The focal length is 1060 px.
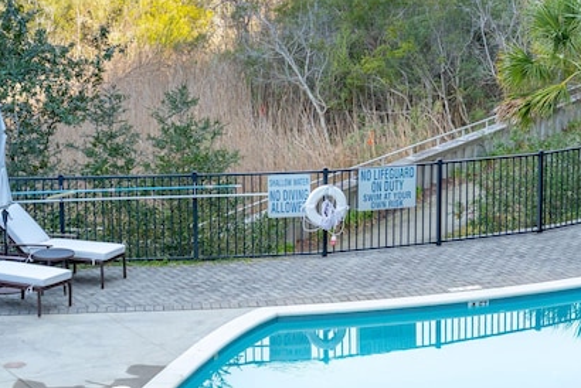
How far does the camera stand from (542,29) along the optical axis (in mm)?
19110

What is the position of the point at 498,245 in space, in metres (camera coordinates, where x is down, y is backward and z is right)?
(0.77, -15.58, 3.08)

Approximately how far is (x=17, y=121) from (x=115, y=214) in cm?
271

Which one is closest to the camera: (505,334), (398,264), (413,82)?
(505,334)

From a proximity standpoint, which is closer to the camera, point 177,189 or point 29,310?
point 29,310

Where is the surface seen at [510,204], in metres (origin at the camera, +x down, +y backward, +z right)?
(0.19, -18.13, 3.81)

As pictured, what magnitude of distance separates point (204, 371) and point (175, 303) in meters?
2.20

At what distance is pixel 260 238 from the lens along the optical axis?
1560cm

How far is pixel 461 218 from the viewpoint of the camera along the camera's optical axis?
1911 cm

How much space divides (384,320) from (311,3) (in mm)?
21198

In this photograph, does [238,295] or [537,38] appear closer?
[238,295]

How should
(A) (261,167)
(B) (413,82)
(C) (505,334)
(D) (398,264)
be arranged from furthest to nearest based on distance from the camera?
(B) (413,82) > (A) (261,167) > (D) (398,264) > (C) (505,334)

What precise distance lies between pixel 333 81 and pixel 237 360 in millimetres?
20397

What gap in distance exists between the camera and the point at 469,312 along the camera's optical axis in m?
12.8

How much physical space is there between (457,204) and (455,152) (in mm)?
6391

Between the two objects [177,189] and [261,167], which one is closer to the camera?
[177,189]

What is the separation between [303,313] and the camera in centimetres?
1244

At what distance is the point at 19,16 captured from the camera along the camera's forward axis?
17772 mm

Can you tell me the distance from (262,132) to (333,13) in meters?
9.11

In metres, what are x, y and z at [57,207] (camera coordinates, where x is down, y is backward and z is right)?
(0.20, -16.53, -3.60)

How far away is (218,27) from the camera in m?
41.0

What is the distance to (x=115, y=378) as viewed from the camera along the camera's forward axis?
1027 centimetres

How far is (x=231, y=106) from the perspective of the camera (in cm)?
2827
